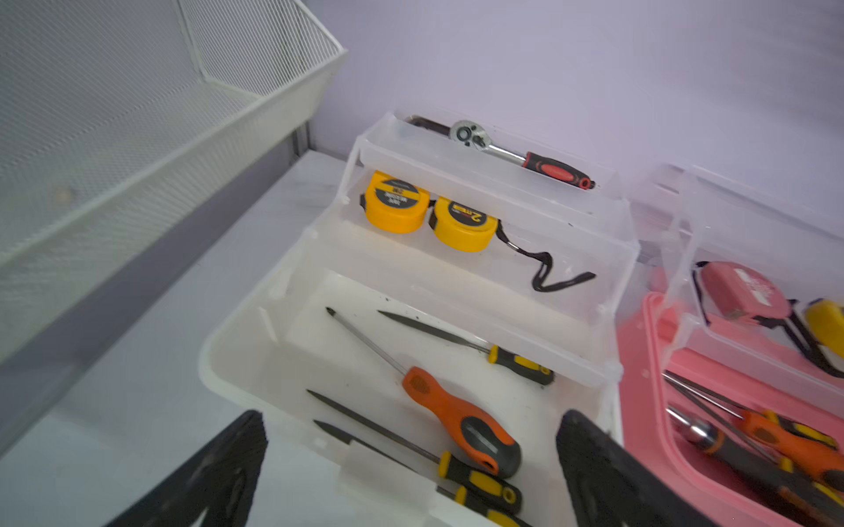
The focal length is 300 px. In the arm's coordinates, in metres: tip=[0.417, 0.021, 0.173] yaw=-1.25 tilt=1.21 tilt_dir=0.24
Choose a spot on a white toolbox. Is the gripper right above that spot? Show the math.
White toolbox: pixel (279, 350)
Where the gripper would land: (370, 489)
Offset right in the picture ≈ -0.088 m
Offset up in the picture ≈ 0.090 m
Picture right, in the arm's axes = (cos(yaw), sin(yaw)) = (cos(-1.25), sin(-1.25)) = (0.315, -0.949)
Picture up, in the arm's axes = (-sin(yaw), cos(yaw)) = (0.949, 0.315)
Move = offset right · picture right + offset up · picture up = -0.088 · (0.315, -0.949) + 0.090 · (0.949, 0.315) = (0.058, 0.112) m
Goal = tip + move = (0.417, 0.021) + (0.058, 0.112) = (0.475, 0.133) m
Distance to move = √(0.058² + 0.112²) = 0.126 m
Lined up (within 0.02 m)? 0.126 ≥ 0.02, so no
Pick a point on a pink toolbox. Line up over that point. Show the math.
Pink toolbox: pixel (704, 481)
Where the gripper would land: (370, 489)
Offset right in the picture ≈ 0.203 m
Offset up in the picture ≈ 0.000 m
Picture right, in the arm's axes = (cos(yaw), sin(yaw)) = (cos(-1.25), sin(-1.25)) = (0.315, -0.949)
Picture up, in the arm's axes = (-sin(yaw), cos(yaw)) = (0.949, 0.315)
Move = offset right · picture right + offset up · picture up = 0.203 · (0.315, -0.949) + 0.000 · (0.949, 0.315) = (0.064, -0.193) m
Goal = tip + move = (0.417, 0.021) + (0.064, -0.193) = (0.481, -0.172) m
Distance to move = √(0.064² + (-0.193)²) = 0.203 m
Lined up before moving (within 0.02 m)? 0.203 ≥ 0.02, so no
